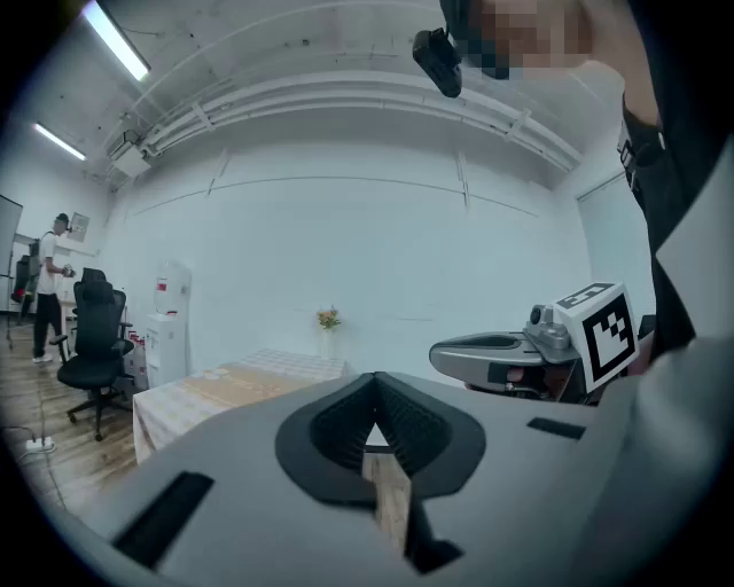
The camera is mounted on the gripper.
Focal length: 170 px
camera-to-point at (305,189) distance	1.29 m
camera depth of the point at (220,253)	1.23 m
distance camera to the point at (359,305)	1.18 m
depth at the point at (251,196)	1.28 m
